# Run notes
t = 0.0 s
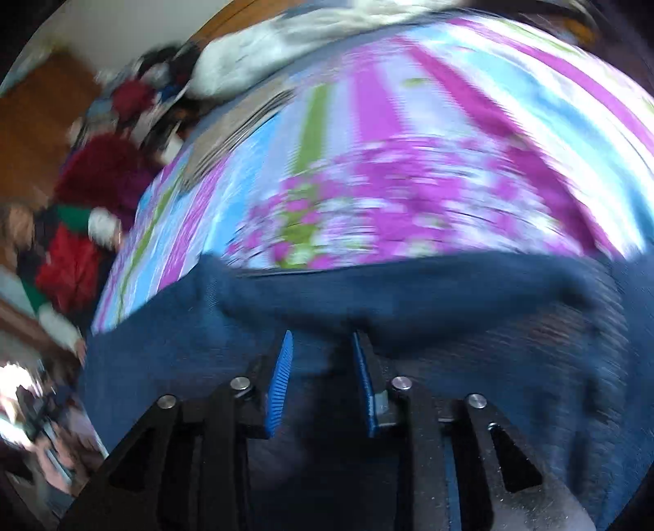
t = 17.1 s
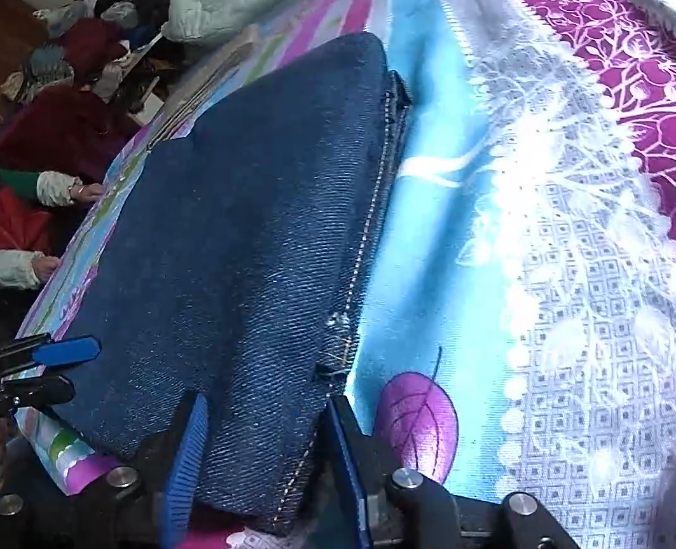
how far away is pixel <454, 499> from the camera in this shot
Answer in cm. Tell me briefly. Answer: In camera coordinates, pixel <454, 499> has a depth of 6.8 centimeters.
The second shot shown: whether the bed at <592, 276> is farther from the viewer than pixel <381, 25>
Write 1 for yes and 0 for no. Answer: 0
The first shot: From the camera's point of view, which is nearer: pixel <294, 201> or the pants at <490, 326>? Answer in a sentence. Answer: Checking pixel <294, 201> against the pants at <490, 326>, the one with less depth is the pants at <490, 326>.
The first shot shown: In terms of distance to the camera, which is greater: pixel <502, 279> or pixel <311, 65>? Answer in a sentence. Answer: Depth comparison of pixel <502, 279> and pixel <311, 65>: the farther is pixel <311, 65>.
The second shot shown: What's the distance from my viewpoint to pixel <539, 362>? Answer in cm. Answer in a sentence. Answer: Relative to the camera, pixel <539, 362> sits at a depth of 10.5 centimeters.
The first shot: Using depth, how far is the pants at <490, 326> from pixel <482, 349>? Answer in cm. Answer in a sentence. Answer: distance from the pants at <490, 326> to pixel <482, 349> is roughly 1.1 centimeters
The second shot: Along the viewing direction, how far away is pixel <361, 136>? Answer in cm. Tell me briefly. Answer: Pixel <361, 136> appears at a camera distance of 17.1 centimeters.
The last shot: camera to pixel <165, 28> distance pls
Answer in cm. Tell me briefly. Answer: From the lens, pixel <165, 28> is about 134.3 centimeters away.
